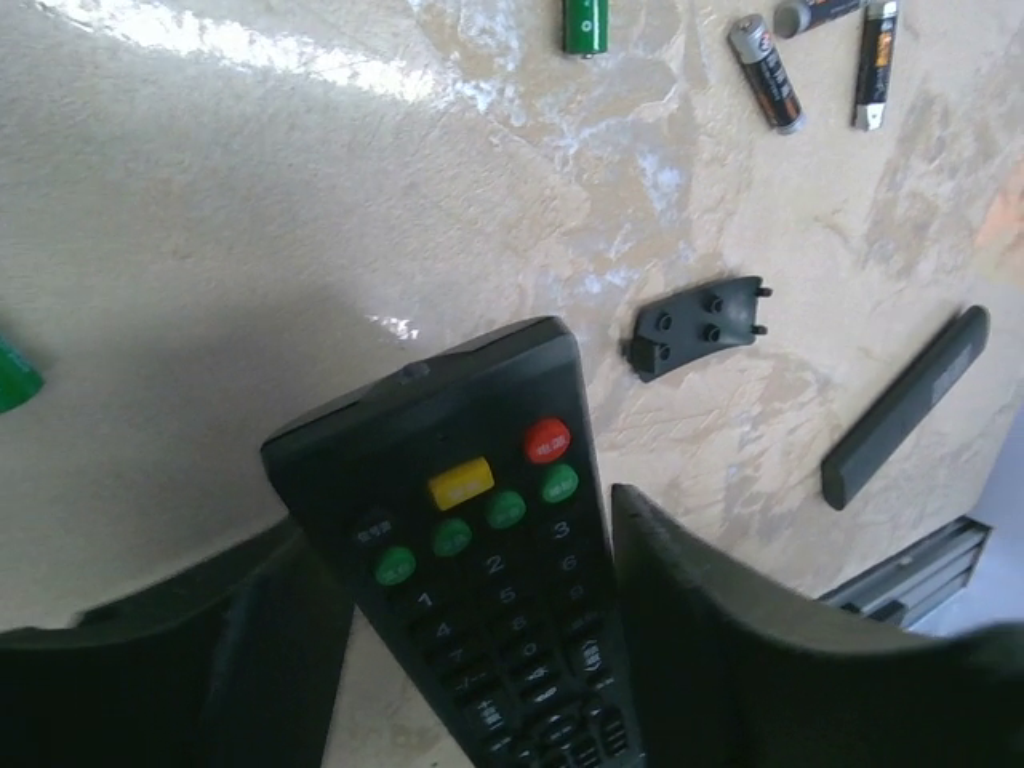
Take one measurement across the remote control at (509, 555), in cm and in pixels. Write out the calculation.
Real span ≈ 5.0 cm
Endpoints: (345, 582), (607, 539)
Span in pixels = √((607 - 345)² + (582 - 539)²) = 266 px
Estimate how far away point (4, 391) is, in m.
0.104
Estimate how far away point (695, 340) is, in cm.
22.3
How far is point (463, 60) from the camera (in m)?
0.140
